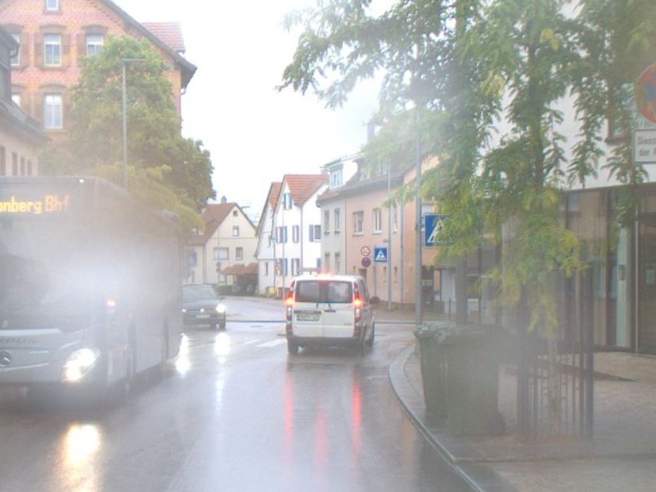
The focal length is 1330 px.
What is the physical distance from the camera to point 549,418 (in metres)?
13.1

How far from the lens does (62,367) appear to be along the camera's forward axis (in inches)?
667

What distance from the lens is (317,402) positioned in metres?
31.2

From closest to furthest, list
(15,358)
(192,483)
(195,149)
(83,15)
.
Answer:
1. (192,483)
2. (15,358)
3. (195,149)
4. (83,15)

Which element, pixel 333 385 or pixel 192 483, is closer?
pixel 192 483

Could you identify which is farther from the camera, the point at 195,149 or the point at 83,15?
the point at 83,15

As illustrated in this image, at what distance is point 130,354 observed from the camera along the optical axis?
63.8 feet

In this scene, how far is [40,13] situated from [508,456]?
5927cm

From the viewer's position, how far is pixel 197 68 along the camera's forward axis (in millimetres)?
69072

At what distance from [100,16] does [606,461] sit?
59942 millimetres

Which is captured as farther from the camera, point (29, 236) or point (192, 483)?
point (29, 236)

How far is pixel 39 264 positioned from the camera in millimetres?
17099

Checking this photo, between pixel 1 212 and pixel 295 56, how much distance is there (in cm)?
602

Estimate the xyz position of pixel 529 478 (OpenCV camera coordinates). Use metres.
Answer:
(1.65, 1.82, 10.96)

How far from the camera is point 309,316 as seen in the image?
102 ft

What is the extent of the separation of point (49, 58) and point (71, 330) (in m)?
53.6

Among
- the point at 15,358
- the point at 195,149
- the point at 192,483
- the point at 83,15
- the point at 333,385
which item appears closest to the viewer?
the point at 192,483

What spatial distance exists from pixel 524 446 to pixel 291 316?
18.8 metres

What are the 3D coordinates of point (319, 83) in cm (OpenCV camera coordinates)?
(-9, -155, 1340)

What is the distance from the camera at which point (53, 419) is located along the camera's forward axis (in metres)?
17.0

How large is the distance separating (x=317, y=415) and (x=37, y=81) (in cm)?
4147

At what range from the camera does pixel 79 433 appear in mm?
16993

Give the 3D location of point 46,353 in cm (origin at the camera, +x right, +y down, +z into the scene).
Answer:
(-363, 132, 1692)
